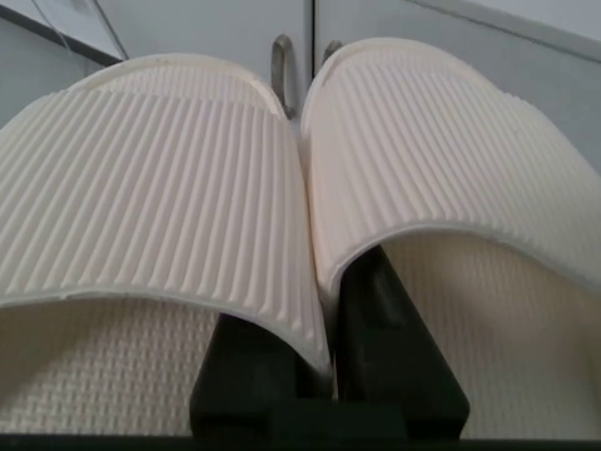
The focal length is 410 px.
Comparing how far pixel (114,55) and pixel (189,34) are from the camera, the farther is pixel (114,55).
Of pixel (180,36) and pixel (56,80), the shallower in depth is pixel (180,36).
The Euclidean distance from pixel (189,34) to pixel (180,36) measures 2.8 centimeters.
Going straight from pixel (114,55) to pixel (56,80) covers 33.4 centimeters.
